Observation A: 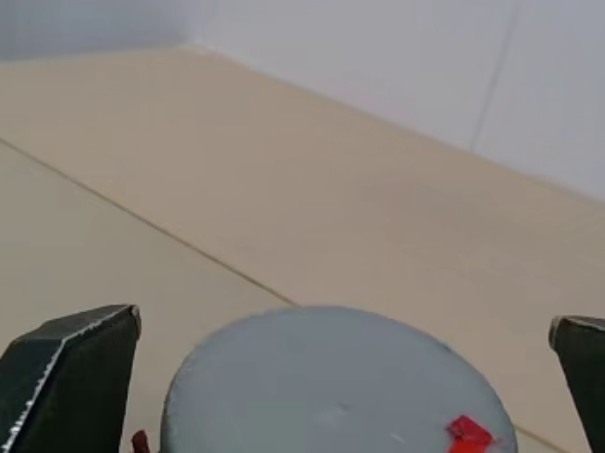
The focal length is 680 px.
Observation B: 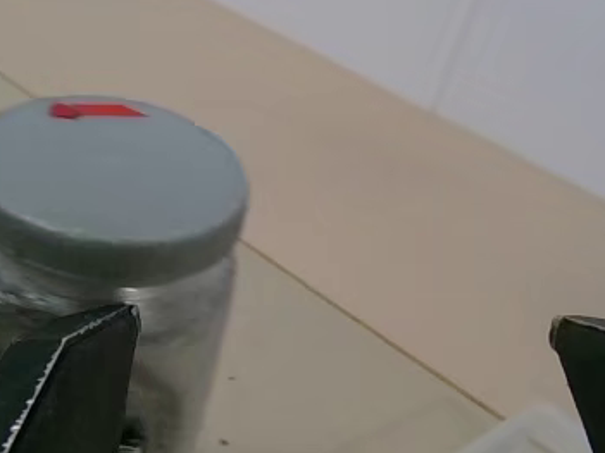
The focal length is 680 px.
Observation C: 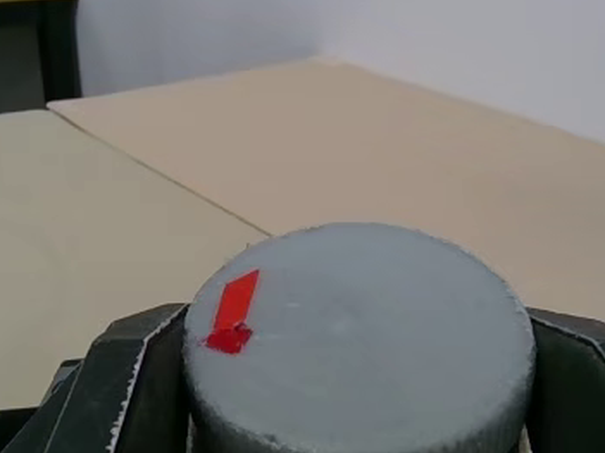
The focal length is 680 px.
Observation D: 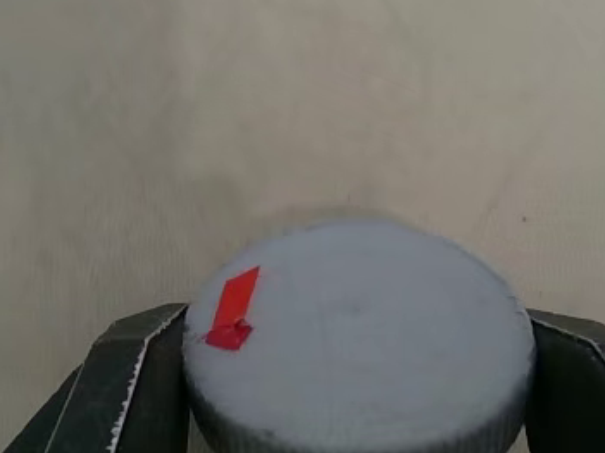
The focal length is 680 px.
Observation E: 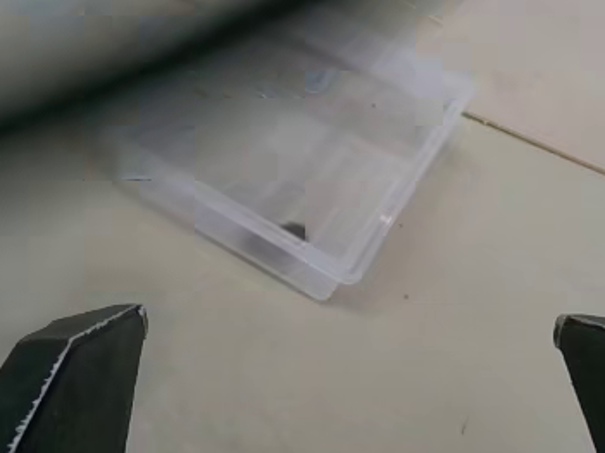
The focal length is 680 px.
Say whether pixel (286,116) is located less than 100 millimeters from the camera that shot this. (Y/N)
N
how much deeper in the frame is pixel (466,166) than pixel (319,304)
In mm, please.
approximately 68 millimeters
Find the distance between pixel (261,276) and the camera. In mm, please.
approximately 216 millimeters
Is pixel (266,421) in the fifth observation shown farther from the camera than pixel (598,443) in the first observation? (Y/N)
Y
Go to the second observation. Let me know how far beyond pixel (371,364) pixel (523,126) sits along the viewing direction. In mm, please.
approximately 316 millimeters
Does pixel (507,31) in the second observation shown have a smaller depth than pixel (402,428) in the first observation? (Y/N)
N
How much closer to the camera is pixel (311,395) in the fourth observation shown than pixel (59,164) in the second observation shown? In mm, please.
44 millimeters
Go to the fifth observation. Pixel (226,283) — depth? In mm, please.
approximately 211 millimeters
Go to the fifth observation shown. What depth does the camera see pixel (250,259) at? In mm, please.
approximately 220 millimeters
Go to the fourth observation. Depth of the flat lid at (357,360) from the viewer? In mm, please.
approximately 83 millimeters
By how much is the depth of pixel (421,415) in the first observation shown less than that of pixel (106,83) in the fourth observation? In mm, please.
60 millimeters
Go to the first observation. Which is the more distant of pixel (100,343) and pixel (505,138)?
pixel (505,138)
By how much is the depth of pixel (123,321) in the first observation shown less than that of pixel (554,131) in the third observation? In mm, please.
588 millimeters
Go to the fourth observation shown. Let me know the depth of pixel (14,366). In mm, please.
approximately 110 millimeters
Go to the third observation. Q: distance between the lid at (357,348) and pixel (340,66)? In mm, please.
approximately 794 millimeters
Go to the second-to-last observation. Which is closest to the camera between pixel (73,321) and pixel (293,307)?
pixel (293,307)
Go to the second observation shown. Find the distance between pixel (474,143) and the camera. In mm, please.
approximately 675 millimeters
